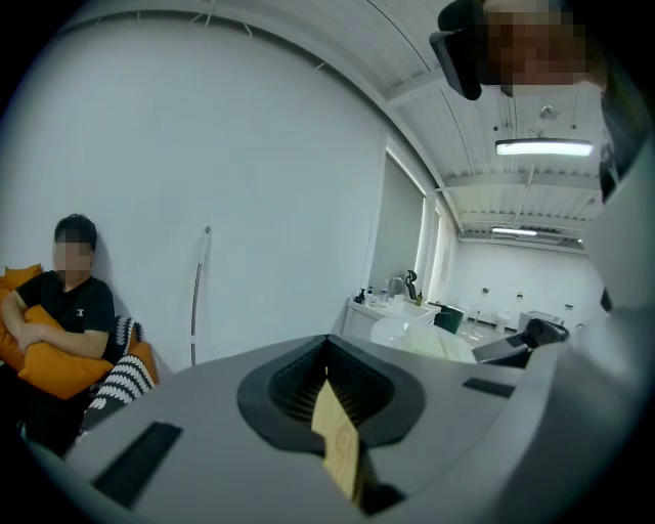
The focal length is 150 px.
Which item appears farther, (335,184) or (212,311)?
(335,184)

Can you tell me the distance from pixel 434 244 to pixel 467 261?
86.32 inches

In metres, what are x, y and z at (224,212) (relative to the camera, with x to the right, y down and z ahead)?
(-0.486, -0.243, 0.634)

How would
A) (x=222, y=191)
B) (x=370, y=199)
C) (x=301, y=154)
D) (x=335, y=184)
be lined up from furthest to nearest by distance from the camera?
(x=370, y=199), (x=335, y=184), (x=301, y=154), (x=222, y=191)

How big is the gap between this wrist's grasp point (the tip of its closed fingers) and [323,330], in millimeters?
1061

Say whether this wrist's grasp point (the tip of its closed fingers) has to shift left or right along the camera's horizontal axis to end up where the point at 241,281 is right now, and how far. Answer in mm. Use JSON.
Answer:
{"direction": "left", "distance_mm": 445}

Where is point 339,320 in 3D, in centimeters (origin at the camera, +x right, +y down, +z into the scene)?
(8.9, 44.3, 115.7)

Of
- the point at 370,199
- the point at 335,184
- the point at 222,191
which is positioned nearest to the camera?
the point at 222,191

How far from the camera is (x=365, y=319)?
3.371 feet

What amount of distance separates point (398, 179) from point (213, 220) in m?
1.834

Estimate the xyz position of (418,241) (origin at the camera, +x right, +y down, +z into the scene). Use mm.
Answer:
(1289, -325, 2021)

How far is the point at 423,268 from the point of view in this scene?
2.106 m

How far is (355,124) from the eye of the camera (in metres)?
1.007

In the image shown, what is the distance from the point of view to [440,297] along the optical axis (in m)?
3.006

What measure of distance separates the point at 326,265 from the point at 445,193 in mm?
2549

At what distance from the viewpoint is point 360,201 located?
1.129 m

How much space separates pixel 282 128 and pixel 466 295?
16.464 ft

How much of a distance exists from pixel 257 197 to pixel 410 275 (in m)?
1.855

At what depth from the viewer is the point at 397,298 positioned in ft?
4.917

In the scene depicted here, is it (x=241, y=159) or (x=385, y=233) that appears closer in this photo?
(x=241, y=159)

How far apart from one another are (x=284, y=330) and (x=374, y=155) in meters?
1.543

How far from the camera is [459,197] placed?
2.294m

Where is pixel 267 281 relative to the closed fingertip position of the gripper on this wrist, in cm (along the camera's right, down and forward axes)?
(-33.2, 4.6, 69.4)

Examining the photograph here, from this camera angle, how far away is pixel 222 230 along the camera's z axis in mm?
641

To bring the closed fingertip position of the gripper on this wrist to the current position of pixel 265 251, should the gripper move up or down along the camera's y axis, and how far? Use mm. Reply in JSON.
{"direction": "up", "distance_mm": 119}

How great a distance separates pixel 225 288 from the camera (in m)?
0.678

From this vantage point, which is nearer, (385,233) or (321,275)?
(321,275)
